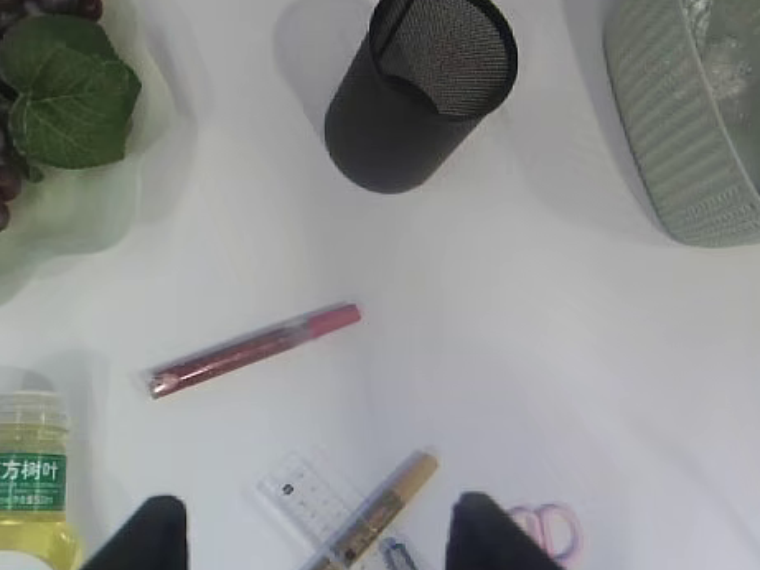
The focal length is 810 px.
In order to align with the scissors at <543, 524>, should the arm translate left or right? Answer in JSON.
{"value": "right"}
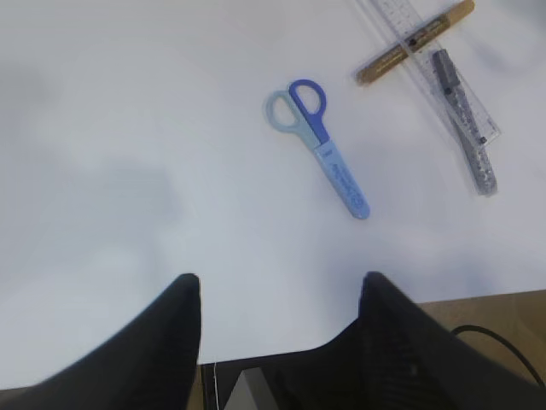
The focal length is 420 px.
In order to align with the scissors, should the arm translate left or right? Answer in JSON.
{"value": "right"}
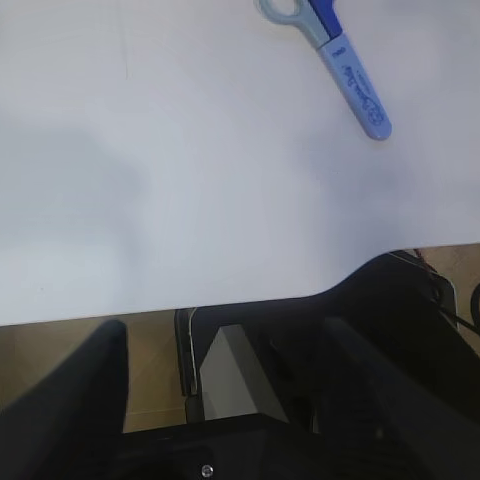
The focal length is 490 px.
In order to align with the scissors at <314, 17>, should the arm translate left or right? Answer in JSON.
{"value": "right"}
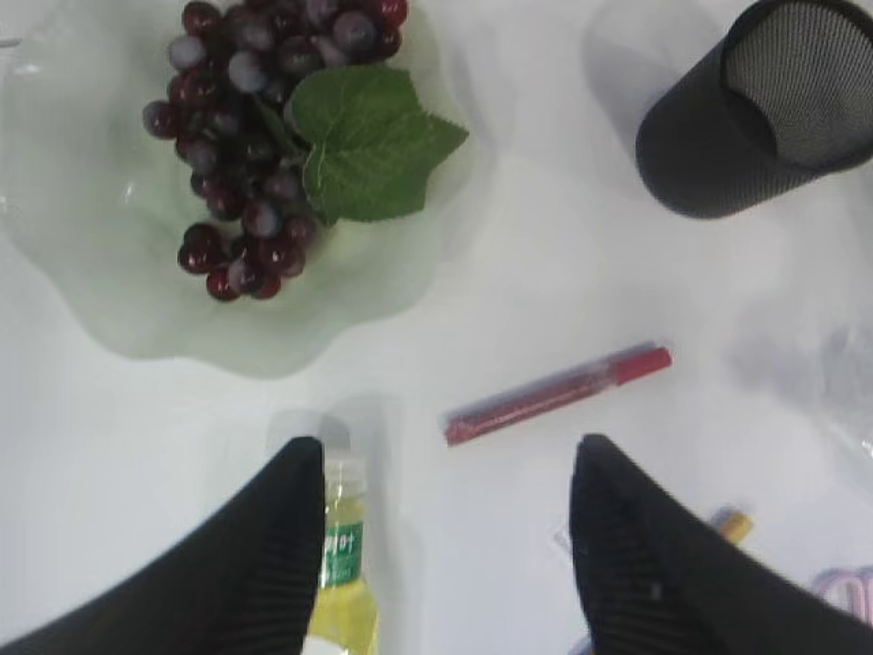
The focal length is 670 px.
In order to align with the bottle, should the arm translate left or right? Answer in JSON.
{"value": "left"}
